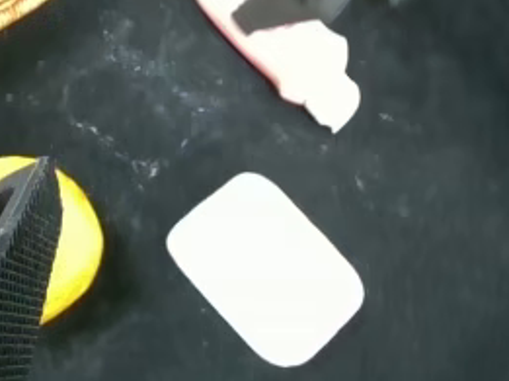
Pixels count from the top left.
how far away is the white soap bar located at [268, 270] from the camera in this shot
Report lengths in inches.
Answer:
approx. 11.6 in
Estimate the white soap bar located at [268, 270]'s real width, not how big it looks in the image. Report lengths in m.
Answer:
approx. 0.088 m
